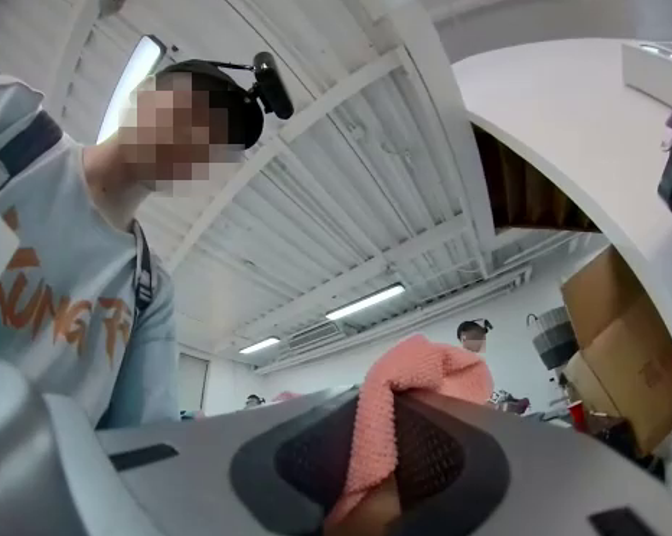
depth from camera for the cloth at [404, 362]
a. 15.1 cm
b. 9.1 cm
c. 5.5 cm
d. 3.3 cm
b
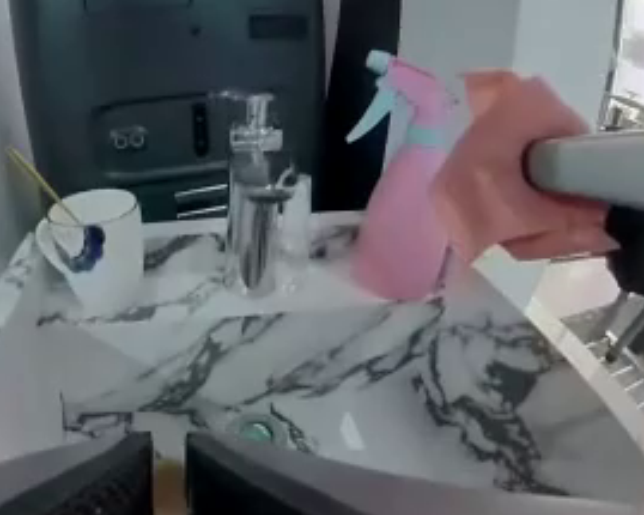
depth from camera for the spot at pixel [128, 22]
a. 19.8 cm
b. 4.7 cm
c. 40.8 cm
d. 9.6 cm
c
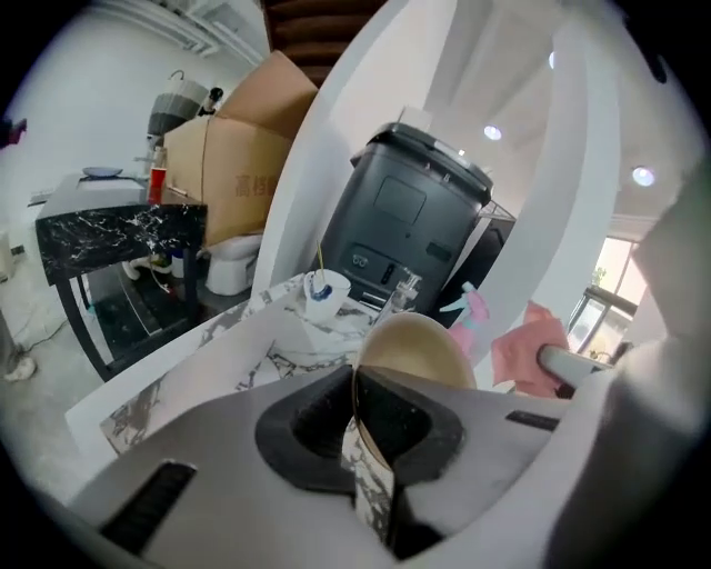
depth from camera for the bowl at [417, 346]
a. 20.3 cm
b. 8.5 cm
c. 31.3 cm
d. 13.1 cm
d
